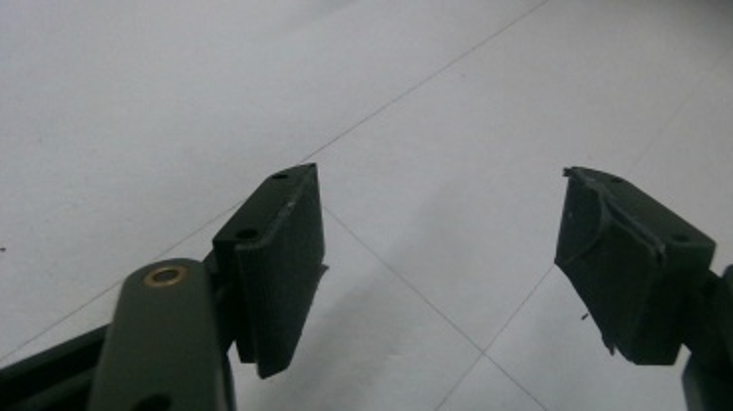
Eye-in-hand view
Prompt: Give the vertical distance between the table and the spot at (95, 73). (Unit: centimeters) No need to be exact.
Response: It's 0 centimetres up.

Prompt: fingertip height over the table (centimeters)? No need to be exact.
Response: I'd estimate 4 centimetres.

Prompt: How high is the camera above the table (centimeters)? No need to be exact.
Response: It's 13 centimetres up.

